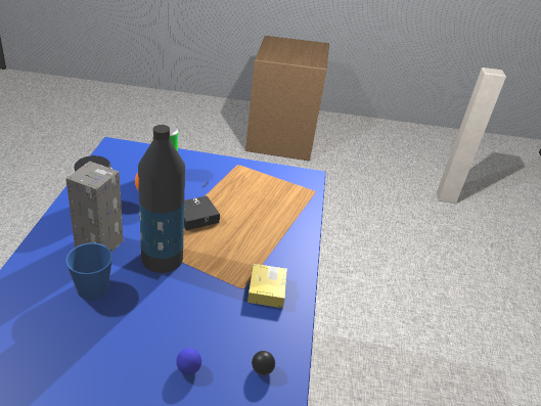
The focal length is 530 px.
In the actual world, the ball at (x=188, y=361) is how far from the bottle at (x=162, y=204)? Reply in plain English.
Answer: approx 285 millimetres
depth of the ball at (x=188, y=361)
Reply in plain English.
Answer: Maybe 868 millimetres.
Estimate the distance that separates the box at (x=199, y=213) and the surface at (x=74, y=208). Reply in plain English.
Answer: About 291 millimetres, straight-line.
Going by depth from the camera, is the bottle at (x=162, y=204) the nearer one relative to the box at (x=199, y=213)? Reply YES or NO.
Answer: YES
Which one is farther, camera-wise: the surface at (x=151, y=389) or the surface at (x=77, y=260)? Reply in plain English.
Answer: The more distant is the surface at (x=77, y=260).
